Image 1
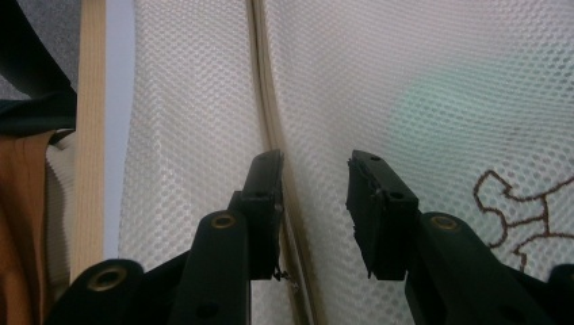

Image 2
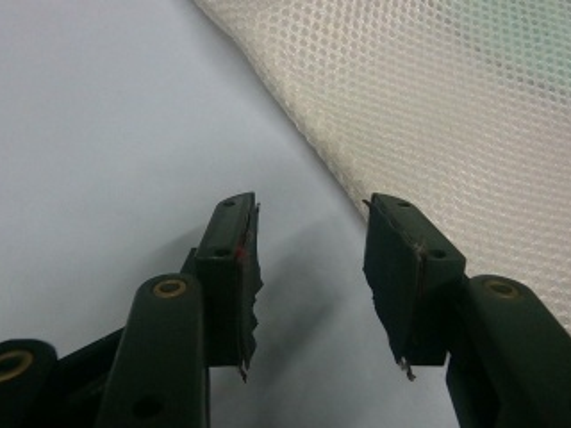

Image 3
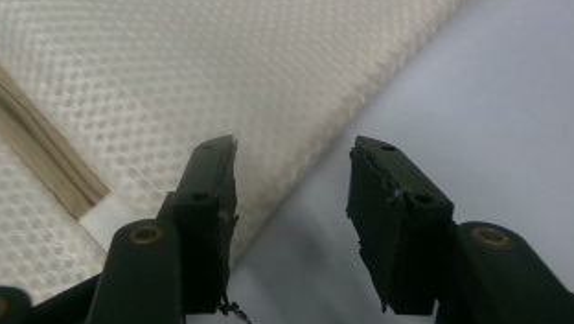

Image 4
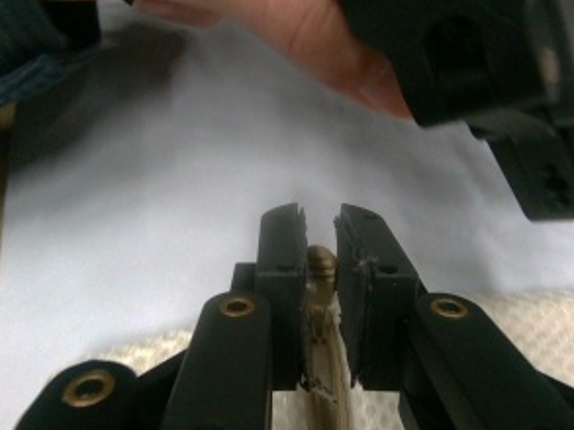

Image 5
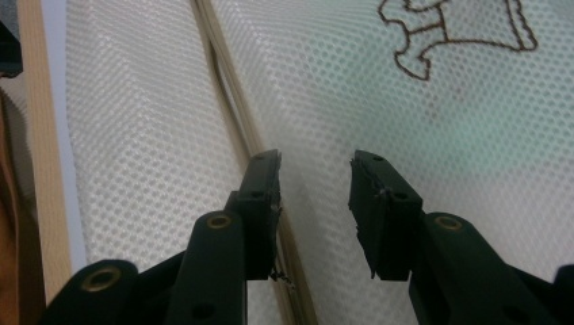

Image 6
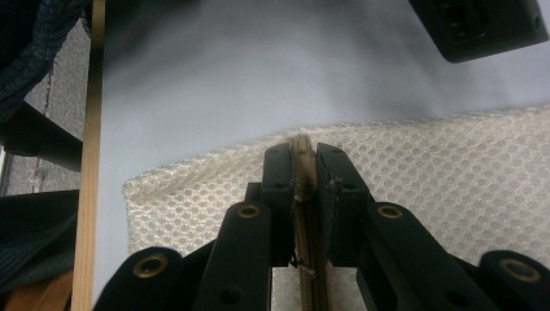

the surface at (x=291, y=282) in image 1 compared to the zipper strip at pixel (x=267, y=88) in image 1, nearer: the surface at (x=291, y=282) in image 1
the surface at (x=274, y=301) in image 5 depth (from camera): 13 centimetres
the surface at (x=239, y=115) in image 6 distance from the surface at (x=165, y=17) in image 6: 8 centimetres
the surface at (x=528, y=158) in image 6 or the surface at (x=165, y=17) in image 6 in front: the surface at (x=528, y=158) in image 6
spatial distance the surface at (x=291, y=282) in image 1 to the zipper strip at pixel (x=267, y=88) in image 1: 11 centimetres
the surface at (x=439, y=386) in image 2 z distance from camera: 11 centimetres
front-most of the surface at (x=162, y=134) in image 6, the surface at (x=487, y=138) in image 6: the surface at (x=487, y=138) in image 6
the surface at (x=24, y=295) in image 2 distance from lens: 11 centimetres
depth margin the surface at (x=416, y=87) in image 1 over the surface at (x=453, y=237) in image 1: 11 centimetres
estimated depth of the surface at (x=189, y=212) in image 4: 14 centimetres
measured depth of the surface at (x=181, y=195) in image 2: 13 centimetres
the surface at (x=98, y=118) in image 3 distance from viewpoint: 12 centimetres
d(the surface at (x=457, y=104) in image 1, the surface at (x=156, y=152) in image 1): 17 centimetres
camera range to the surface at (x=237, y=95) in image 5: 16 centimetres
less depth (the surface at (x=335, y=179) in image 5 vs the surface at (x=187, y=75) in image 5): the surface at (x=335, y=179) in image 5
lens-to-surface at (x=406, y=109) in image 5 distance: 14 centimetres
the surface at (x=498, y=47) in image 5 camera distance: 14 centimetres
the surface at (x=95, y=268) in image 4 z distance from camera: 13 centimetres
